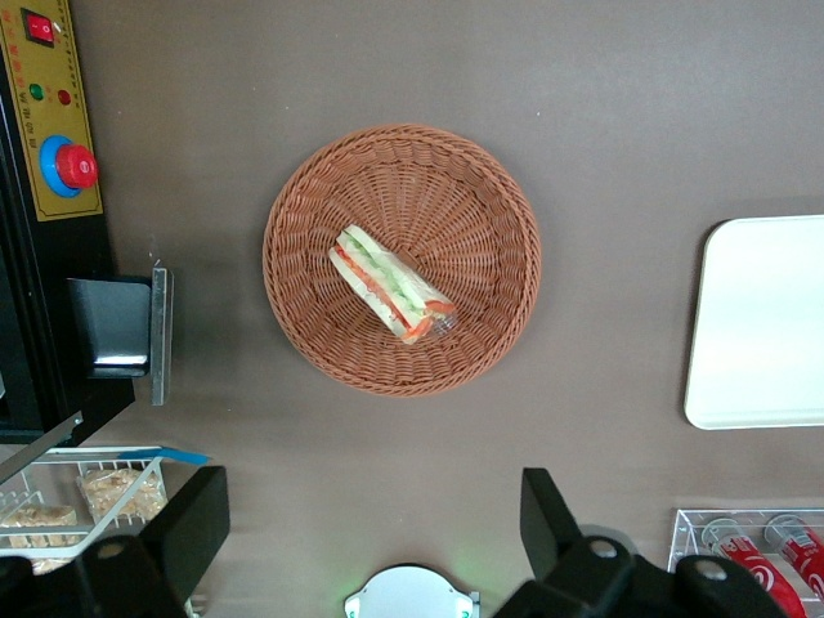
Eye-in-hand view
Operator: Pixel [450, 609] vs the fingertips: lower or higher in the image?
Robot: lower
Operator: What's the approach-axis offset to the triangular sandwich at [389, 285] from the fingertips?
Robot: ~33.5 centimetres
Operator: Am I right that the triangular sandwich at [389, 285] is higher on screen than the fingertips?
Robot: yes
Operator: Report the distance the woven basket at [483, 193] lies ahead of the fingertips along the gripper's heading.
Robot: ~38.9 centimetres
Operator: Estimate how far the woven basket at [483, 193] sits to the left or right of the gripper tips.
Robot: right by 8.6 centimetres
